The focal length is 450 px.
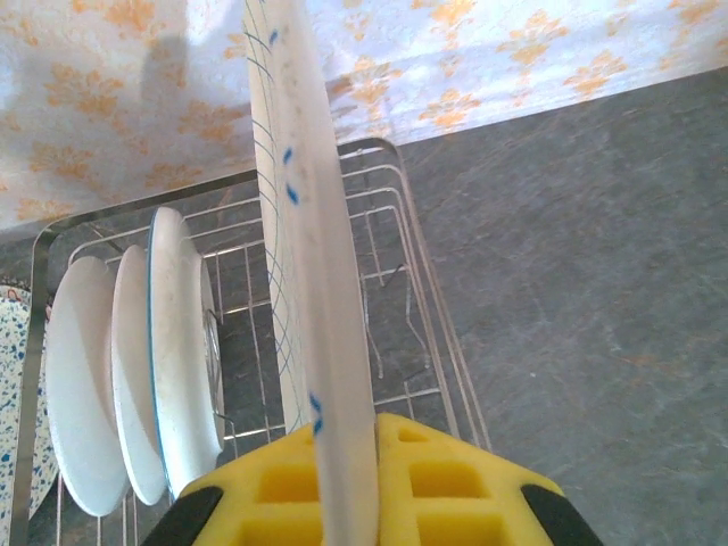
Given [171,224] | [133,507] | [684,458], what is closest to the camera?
[171,224]

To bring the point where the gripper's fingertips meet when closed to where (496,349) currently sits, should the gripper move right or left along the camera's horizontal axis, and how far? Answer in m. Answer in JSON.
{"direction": "right", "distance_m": 0.111}

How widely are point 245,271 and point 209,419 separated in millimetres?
214

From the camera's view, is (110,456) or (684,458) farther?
(684,458)

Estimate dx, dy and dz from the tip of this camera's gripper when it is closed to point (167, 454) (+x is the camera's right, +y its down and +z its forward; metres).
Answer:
(-0.099, 0.055, 0.122)

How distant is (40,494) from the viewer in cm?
37.3

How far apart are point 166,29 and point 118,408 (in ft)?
0.813

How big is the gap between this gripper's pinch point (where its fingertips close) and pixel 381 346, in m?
0.311

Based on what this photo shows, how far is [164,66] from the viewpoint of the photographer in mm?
328

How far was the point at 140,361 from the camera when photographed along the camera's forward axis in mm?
249

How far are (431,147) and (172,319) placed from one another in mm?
326

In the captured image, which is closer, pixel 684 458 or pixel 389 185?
pixel 684 458

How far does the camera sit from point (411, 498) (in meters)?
0.061

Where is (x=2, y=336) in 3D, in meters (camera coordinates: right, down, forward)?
(-0.357, 0.065, 0.430)

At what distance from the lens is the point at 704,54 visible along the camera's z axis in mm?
424

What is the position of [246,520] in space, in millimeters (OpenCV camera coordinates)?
(-16, 32, 57)

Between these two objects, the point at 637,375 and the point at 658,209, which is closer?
the point at 637,375

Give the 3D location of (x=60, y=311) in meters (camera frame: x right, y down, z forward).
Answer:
(-0.180, 0.024, 0.257)

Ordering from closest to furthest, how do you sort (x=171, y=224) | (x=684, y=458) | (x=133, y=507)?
1. (x=171, y=224)
2. (x=684, y=458)
3. (x=133, y=507)

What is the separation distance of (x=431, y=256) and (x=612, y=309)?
16.4 cm

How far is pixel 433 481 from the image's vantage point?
0.071 m

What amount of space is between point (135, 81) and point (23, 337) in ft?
0.909

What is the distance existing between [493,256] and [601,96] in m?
0.210

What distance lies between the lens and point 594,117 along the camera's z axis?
44.7cm

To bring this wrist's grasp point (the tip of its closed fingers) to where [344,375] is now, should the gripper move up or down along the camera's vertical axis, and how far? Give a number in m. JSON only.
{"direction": "up", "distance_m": 0.020}

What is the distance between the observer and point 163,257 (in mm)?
236

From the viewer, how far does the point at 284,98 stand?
62 mm
